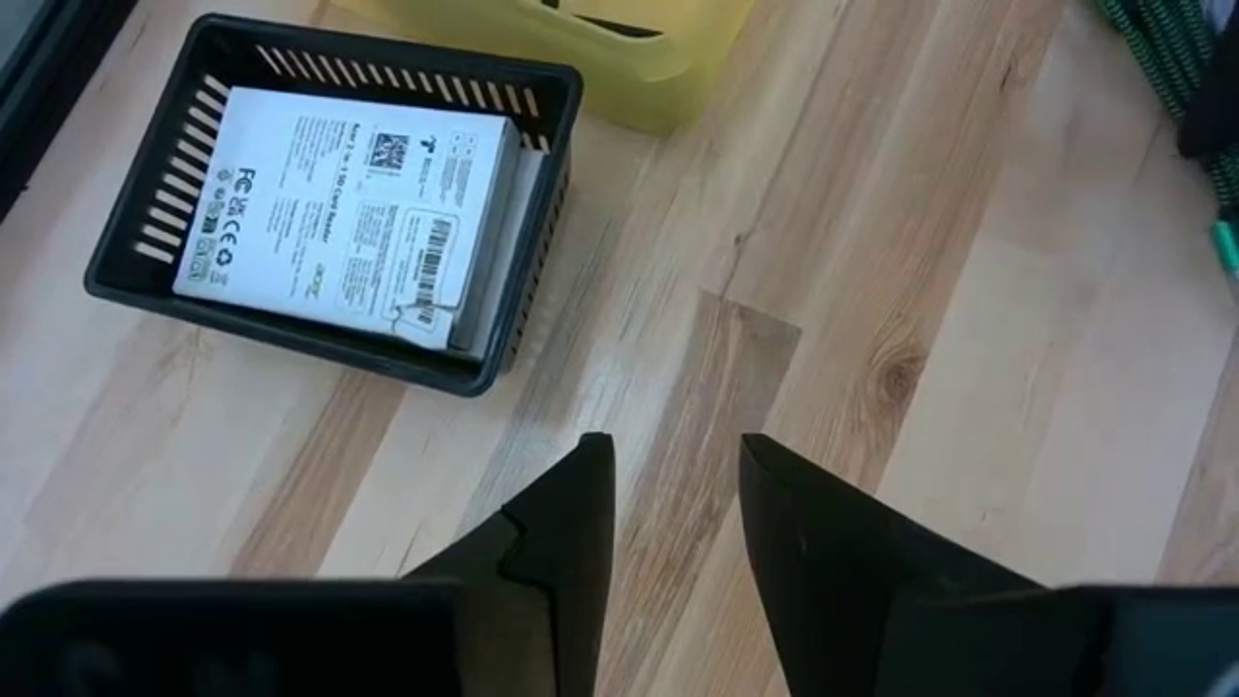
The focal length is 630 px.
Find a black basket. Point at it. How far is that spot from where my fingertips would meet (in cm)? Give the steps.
Where the fingertips would meet: at (682, 464), depth ≈ 11.0 cm
Black basket: at (242, 51), depth ≈ 23.7 cm
Ahead = object depth - fingertip depth = 23.7 - 11.0 = 12.7 cm
Right of the fingertips ≈ -15.6 cm
Down from the fingertips ≈ -13.5 cm
Straight-line distance = √(ahead² + right² + down²) = √(12.7² + (-15.6)² + (-13.5)²) = 24.2 cm
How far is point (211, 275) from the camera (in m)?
0.229
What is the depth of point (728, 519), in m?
0.221
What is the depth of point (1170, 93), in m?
0.226
